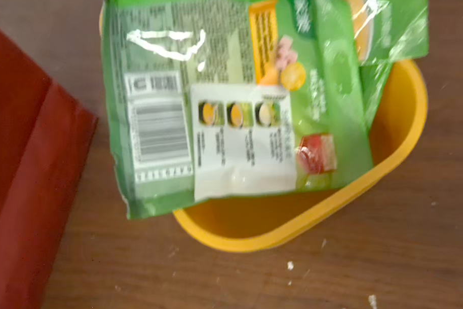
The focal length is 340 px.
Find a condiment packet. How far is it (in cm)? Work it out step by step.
Position in the image: (232, 92)
Edges: (107, 105), (358, 71)
Span in the image = sqrt((358 - 107)**2 + (105 - 71)**2) = 253 px
Actual span ~ 15.5 cm
Depth = focal length * actual span / span in the image = 340 * 15.5 / 253 = 20.8 cm
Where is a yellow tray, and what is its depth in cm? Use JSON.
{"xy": [406, 108], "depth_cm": 21.5}
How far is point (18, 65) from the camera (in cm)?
23.3
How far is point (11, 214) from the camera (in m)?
0.23
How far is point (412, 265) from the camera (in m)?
0.23
